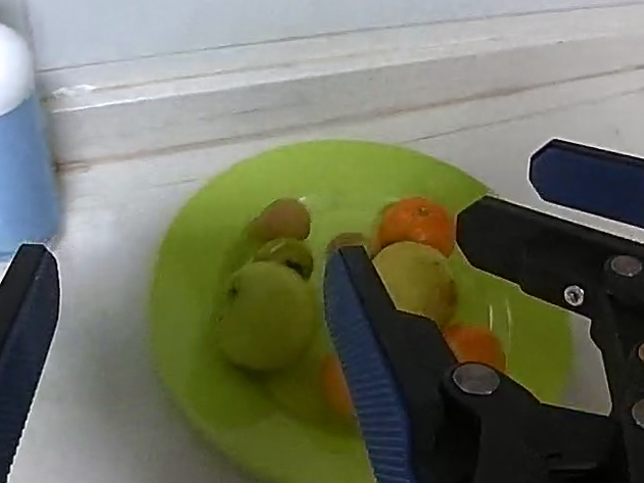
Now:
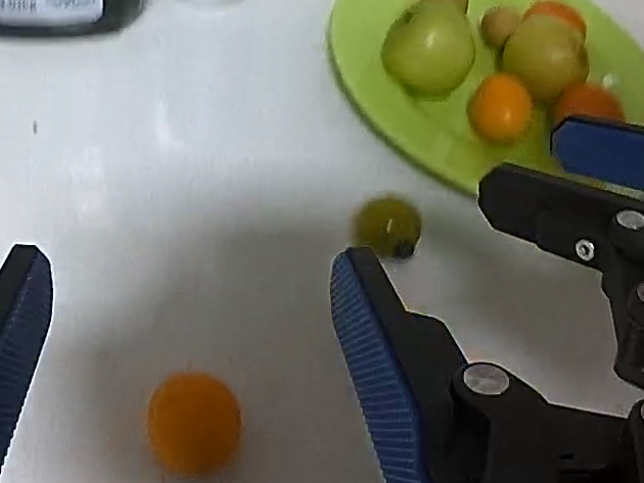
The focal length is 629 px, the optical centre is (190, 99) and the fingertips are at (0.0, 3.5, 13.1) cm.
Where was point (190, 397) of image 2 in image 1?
out of view
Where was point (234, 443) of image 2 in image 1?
out of view
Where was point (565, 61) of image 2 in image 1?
[428, 299]
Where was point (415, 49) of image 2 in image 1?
[248, 325]
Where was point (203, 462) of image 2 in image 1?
out of view
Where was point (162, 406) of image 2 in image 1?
out of view
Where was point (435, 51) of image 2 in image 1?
[273, 321]
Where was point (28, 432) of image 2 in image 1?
out of view
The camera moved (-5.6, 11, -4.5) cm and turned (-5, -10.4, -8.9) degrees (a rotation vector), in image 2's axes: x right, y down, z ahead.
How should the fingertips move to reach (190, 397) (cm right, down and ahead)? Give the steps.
In image 1: out of view, so can't triangulate
Estimated depth ~ 18.5 cm
Right of the camera ~ 0.0 cm
Down from the camera ~ 9.5 cm
From the fingertips = (right, down, depth) - fingertips = (0.0, 9.5, 18.5) - (0.0, 3.5, 13.1) = (0.0, 6.0, 5.4) cm
Would closing now pinch that exact spot? no
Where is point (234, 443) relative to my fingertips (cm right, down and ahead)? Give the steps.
In image 1: out of view, so can't triangulate
Estimated depth ~ 18.3 cm
Right of the camera ~ 1.4 cm
Down from the camera ~ 11.2 cm
From the fingertips = (right, down, depth) - fingertips = (1.4, 11.2, 18.3) - (0.0, 3.5, 13.1) = (1.4, 7.7, 5.2) cm
Would closing now pinch that exact spot? no
